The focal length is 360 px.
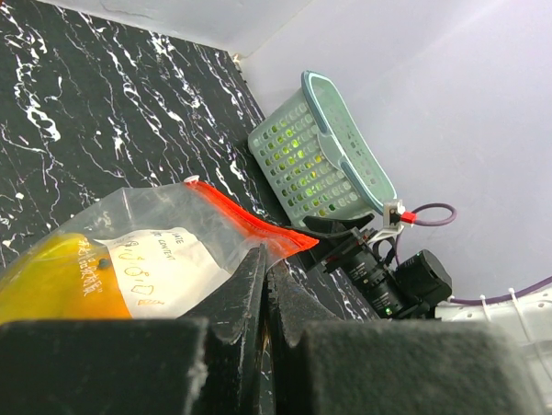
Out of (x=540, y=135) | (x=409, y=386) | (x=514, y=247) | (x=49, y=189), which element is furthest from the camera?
(x=514, y=247)

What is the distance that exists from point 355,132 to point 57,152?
22.34 inches

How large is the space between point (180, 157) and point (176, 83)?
166 millimetres

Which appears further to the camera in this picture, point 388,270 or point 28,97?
point 388,270

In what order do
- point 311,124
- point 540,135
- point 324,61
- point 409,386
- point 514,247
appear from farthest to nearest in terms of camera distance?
point 324,61, point 514,247, point 540,135, point 311,124, point 409,386

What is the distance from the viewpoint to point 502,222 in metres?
0.738

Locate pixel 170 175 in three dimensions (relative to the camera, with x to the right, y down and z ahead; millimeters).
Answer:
(-146, -44, 497)

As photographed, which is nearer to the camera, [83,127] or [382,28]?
[83,127]

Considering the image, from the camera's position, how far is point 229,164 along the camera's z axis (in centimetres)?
62.9

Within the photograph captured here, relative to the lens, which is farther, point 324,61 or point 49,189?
point 324,61

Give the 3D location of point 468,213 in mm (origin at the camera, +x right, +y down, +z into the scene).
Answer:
(408, 12, 764)

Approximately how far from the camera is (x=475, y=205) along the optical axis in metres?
0.757

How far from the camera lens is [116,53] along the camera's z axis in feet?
1.721

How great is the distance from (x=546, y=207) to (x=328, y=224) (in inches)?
17.89

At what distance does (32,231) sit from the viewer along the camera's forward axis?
0.315 m

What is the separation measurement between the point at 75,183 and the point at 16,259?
0.349 ft

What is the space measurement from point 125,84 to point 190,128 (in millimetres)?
118

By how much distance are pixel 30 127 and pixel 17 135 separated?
19mm

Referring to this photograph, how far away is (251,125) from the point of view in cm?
76.8

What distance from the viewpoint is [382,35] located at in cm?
78.1

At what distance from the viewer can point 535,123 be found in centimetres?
68.4

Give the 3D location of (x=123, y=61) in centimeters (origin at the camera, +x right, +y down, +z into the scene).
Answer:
(-22.7, -21.7, 53.0)

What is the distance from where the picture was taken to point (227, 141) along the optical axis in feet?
2.163
